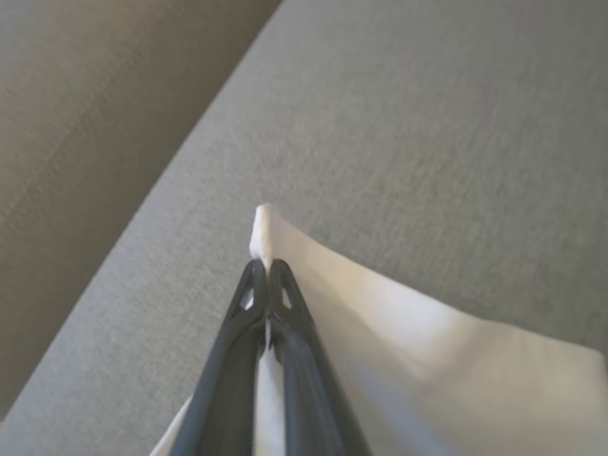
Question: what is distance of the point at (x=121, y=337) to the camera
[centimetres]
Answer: 13.2 centimetres.

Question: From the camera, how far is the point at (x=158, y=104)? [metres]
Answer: Approximately 0.253 metres.

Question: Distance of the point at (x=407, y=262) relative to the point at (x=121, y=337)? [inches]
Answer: It comes to 5.0 inches.

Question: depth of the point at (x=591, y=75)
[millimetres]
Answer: Depth: 120 millimetres.

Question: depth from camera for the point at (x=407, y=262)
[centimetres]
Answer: Roughly 11.2 centimetres from the viewpoint.

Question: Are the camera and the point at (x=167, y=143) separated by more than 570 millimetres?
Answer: no

